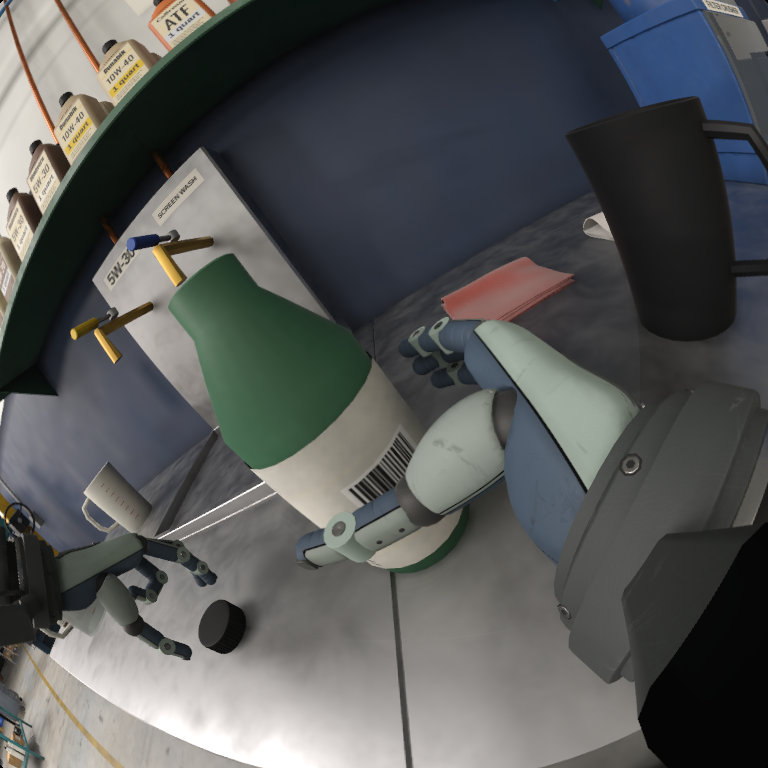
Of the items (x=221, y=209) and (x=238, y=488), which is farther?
(x=221, y=209)

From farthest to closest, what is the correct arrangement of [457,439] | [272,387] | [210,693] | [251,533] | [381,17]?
[381,17] > [251,533] > [210,693] > [272,387] > [457,439]

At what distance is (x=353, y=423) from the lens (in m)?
0.131

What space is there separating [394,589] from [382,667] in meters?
0.052

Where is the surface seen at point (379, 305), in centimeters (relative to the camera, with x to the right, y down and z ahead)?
(-0.9, -16.4, 67.0)

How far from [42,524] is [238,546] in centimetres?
212.2

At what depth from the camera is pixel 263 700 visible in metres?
0.135

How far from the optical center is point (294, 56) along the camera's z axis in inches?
15.80

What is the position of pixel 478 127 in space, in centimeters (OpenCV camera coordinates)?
(19.1, -51.8, 49.7)

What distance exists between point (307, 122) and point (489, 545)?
71.3 centimetres

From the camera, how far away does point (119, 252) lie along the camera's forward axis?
19.23 inches

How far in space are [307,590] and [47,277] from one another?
866 millimetres

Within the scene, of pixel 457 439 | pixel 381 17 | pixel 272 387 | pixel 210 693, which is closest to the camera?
pixel 457 439

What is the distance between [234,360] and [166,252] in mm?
383

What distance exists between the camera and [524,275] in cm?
39.3

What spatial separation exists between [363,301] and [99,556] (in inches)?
24.33

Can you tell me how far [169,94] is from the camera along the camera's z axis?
30.9cm

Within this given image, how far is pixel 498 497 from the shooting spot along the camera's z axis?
186mm

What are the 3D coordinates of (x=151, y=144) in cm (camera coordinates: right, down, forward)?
(-46.1, -47.5, 40.4)

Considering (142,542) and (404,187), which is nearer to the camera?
(142,542)

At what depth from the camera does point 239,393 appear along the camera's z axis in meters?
0.120

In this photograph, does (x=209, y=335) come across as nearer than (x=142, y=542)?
Yes

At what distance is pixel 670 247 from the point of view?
0.134 metres
